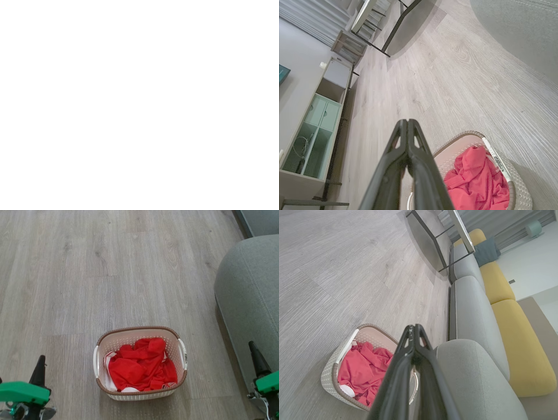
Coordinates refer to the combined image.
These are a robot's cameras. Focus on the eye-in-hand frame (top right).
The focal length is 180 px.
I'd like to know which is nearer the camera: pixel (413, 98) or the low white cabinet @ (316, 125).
It looks like pixel (413, 98) is nearer.
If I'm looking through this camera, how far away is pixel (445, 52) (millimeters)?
Roughly 1050 millimeters from the viewpoint.
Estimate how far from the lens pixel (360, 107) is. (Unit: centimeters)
Looks like 203.3 centimeters.
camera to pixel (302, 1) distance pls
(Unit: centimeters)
Roughly 347.5 centimeters from the viewpoint.
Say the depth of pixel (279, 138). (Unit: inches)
About 77.6 inches.
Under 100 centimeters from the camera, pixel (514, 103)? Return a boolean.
True
